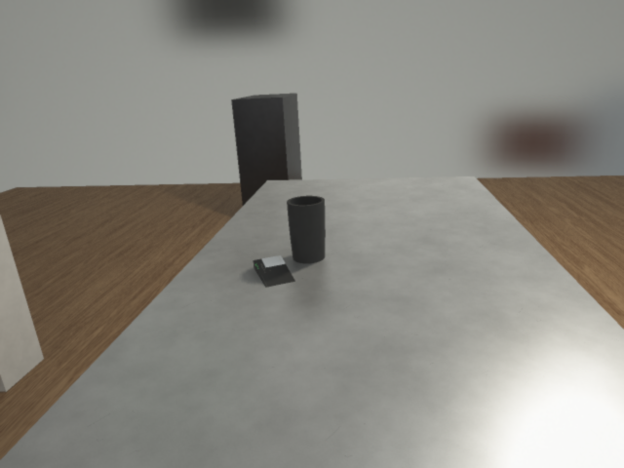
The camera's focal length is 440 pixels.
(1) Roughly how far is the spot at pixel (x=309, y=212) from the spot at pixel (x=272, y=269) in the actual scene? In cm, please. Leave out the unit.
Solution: 9
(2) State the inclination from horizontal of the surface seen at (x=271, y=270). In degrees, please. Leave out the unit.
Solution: 10
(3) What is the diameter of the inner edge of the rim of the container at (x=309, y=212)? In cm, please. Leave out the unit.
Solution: 4
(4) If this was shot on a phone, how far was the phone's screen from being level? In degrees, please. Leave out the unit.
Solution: 70
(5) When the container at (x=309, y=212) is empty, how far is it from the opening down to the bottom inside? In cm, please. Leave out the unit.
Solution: 8
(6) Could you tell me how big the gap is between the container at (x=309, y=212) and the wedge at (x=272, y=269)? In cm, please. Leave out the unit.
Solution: 2
